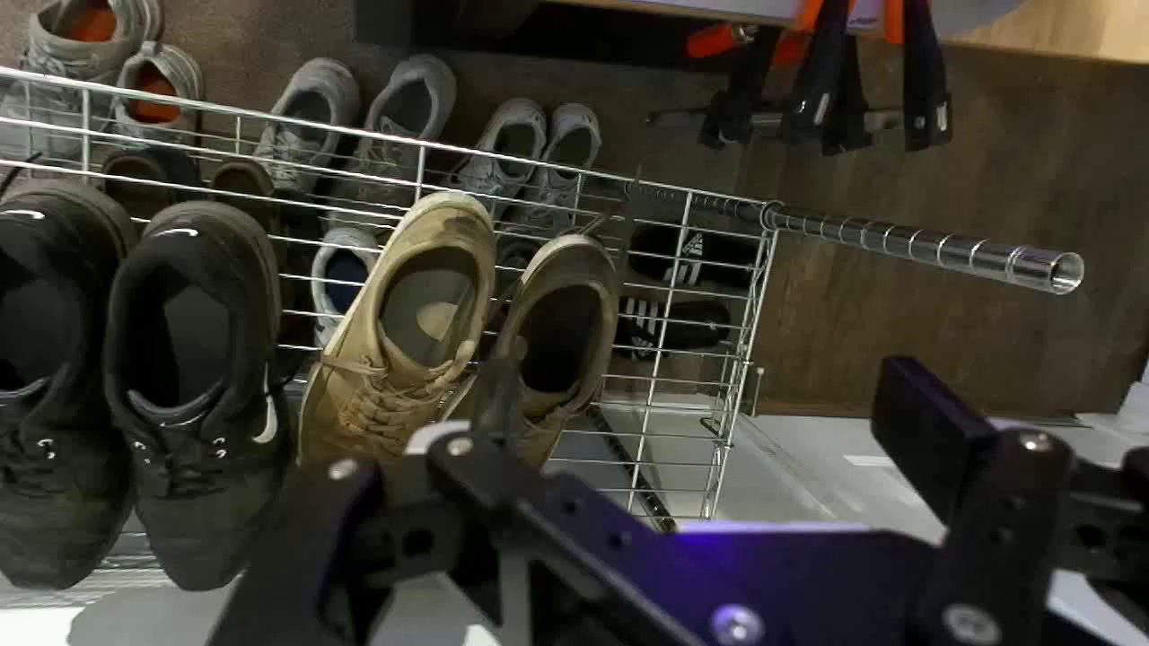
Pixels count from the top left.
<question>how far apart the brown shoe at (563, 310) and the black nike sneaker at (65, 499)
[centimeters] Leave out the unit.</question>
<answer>39</answer>
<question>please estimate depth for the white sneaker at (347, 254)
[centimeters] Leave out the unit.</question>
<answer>89</answer>
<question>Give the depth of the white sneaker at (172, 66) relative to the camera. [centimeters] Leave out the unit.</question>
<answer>91</answer>
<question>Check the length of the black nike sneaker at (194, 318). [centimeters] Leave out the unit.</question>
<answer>31</answer>
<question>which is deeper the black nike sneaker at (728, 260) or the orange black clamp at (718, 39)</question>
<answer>black nike sneaker</answer>
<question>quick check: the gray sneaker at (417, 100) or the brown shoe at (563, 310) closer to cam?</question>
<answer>brown shoe</answer>
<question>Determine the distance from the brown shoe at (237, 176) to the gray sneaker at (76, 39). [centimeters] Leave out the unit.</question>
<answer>27</answer>
